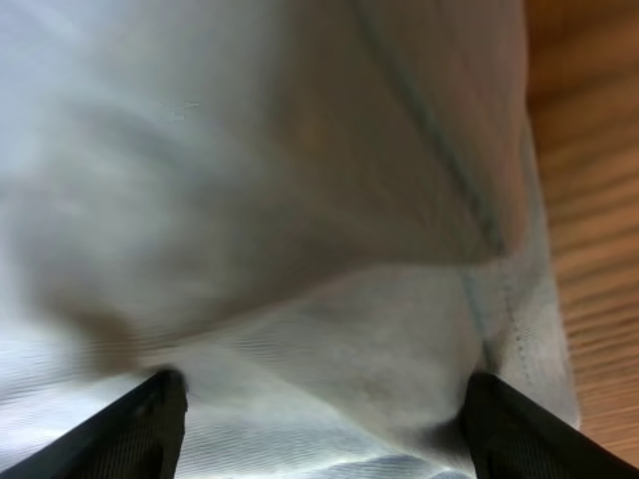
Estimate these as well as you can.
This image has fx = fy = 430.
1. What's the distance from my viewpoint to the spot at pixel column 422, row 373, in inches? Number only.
3.9
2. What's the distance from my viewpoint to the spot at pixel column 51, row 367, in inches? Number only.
3.9
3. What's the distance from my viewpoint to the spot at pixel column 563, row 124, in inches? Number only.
2.7
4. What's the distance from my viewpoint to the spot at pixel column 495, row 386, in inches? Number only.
3.3
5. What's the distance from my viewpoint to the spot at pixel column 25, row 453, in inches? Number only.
4.6
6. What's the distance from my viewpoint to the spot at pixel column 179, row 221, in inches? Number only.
3.1
